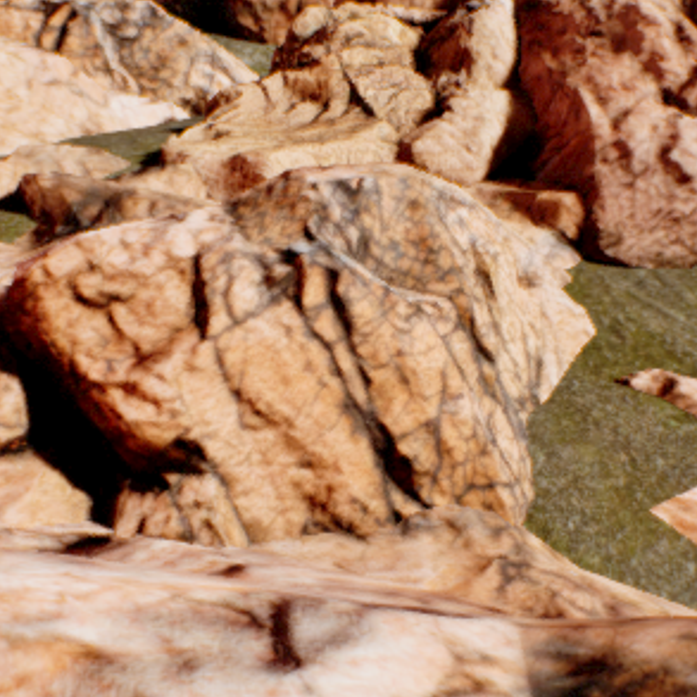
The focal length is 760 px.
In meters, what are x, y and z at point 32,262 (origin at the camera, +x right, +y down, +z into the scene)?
(-3.26, -0.86, 7.97)

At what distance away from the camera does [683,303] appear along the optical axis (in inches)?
459

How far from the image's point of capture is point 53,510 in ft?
25.0

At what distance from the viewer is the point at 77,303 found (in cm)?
792

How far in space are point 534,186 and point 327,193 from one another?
18.0 feet

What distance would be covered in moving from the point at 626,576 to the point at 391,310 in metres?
4.05

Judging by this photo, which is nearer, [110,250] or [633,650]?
[633,650]

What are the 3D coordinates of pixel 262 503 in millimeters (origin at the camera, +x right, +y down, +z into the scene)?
(-890, 1626, 7886)

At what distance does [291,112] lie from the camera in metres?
14.5

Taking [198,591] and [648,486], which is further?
[648,486]

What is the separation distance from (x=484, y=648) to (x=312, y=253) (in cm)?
519

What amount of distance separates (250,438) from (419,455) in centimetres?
189

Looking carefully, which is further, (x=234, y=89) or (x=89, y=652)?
(x=234, y=89)

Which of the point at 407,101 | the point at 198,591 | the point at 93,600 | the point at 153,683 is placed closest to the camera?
the point at 153,683

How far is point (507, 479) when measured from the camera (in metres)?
8.64

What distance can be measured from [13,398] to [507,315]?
6.01 metres

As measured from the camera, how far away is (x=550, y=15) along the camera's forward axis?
1498 centimetres

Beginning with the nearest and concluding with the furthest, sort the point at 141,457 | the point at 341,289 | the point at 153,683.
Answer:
the point at 153,683 < the point at 141,457 < the point at 341,289

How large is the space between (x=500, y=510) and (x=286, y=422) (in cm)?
271

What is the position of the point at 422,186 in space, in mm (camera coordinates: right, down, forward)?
(900, -1945, 9336)

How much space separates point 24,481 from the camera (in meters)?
7.76

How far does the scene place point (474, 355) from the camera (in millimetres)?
8976

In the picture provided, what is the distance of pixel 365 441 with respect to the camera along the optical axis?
8224 mm
